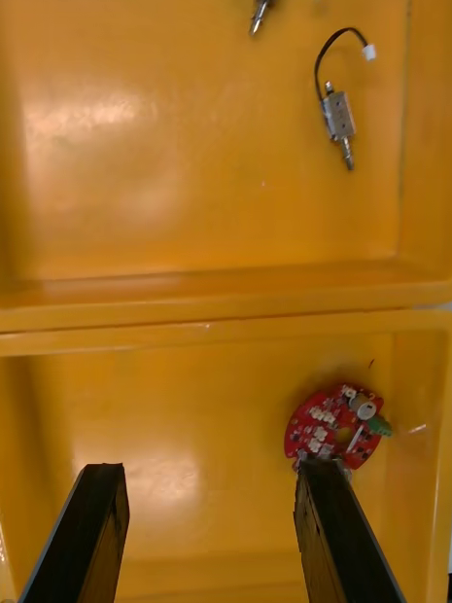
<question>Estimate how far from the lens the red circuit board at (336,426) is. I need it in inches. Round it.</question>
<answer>Maybe 13 inches.</answer>
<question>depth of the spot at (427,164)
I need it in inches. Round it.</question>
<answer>About 10 inches from the camera.</answer>
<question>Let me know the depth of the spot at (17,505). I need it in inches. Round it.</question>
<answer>About 11 inches.</answer>
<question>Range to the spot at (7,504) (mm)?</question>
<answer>It's 269 millimeters away.</answer>
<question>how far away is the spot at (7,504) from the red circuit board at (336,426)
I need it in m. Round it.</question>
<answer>About 0.26 meters apart.</answer>
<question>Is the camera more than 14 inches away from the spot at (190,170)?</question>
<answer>No</answer>
